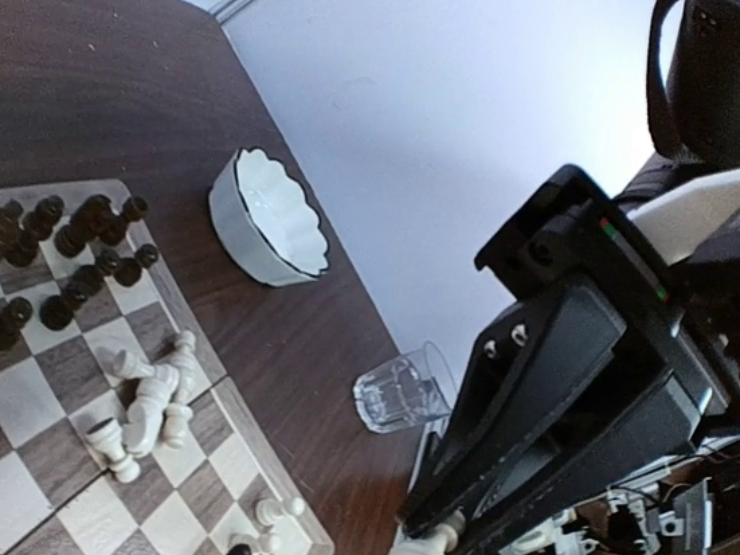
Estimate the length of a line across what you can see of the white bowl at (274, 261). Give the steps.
Actual size ≈ 12.0 cm
Edges: (229, 160), (300, 281)
Apparent size = √((300 − 229)² + (281 − 160)²) = 140 px
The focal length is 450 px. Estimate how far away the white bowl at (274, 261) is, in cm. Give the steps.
Distance from the camera = focal length × actual size / apparent size = 450 × 12.0 / 140 = 38.6 cm
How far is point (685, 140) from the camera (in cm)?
12.0
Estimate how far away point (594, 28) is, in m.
0.498
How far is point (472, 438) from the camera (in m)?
0.112
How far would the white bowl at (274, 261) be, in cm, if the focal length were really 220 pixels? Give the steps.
Distance from the camera = focal length × actual size / apparent size = 220 × 12.0 / 140 = 18.9 cm
